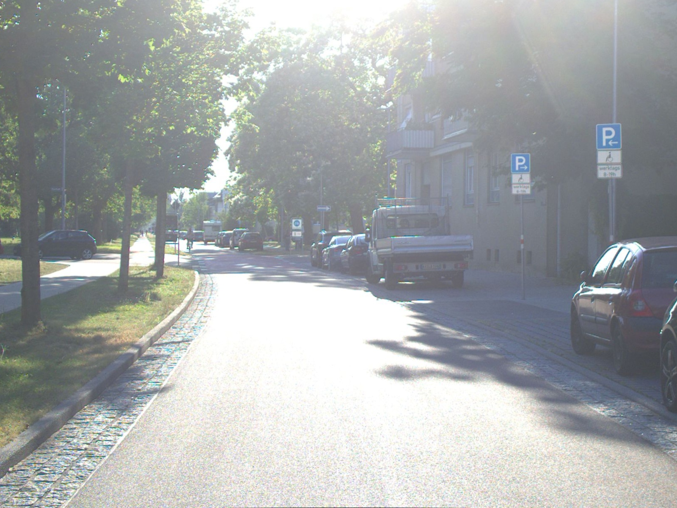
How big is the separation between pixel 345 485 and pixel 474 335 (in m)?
12.1

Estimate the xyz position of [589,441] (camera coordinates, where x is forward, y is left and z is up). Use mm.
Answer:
(11364, -1966, -1459)

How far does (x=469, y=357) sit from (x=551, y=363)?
41.1 inches

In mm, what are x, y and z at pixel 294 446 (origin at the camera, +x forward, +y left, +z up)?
(11024, 337, -1454)

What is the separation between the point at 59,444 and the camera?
35.5 ft

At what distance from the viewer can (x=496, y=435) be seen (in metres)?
11.4

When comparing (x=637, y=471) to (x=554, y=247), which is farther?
(x=554, y=247)

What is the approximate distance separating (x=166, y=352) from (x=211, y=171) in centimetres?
2160

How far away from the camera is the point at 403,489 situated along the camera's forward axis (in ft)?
30.1

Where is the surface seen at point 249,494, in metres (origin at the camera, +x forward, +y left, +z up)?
(9.16, 0.56, -1.51)

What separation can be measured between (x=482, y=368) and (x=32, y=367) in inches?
200

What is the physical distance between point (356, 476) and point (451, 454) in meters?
1.17

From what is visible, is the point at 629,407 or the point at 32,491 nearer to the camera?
the point at 32,491

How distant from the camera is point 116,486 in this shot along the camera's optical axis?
955 cm

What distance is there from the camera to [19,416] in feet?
40.2

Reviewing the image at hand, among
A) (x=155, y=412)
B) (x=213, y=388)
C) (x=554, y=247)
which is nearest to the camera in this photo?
(x=155, y=412)

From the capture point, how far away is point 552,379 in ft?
51.9

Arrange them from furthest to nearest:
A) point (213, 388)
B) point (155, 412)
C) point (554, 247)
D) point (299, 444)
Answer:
point (554, 247)
point (213, 388)
point (155, 412)
point (299, 444)

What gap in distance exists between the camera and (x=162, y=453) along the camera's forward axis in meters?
10.8

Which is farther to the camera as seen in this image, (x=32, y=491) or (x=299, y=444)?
(x=299, y=444)

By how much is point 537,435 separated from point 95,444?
137 inches

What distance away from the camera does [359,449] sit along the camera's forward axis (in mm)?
10755

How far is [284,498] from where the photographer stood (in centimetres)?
897
